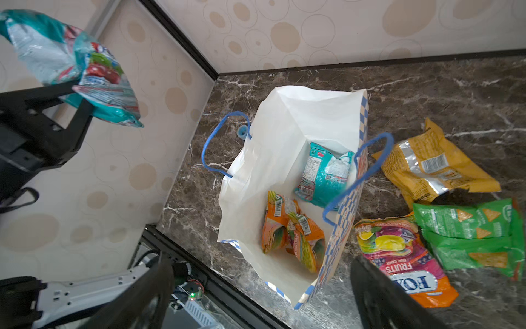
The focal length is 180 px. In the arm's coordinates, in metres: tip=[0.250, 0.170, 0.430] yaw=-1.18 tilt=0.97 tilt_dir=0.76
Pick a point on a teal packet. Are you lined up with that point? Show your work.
Teal packet: at (327, 169)
Where the gripper would land if lowered vertically: (342, 251)
Error right in the image ≈ 0.000 m
Error up in the image ≈ 0.178 m
Image right, in the arm's axes = (cos(yaw), sin(yaw)) = (cos(-1.18), sin(-1.18)) = (0.381, -0.925)
Image up, in the arm's axes = (-sin(yaw), cos(yaw)) = (0.925, 0.381)
Move = error right × image right + error up × image up = 0.000 × (0.381, -0.925) + 0.178 × (0.925, 0.381) = (0.165, 0.068) m
Goal = tip + move = (0.250, 0.170) + (0.165, 0.068) = (0.415, 0.238) m
Distance to move = √(0.165² + 0.068²) = 0.178 m
Lined up (within 0.02 m)? 0.178 ≥ 0.02, so no
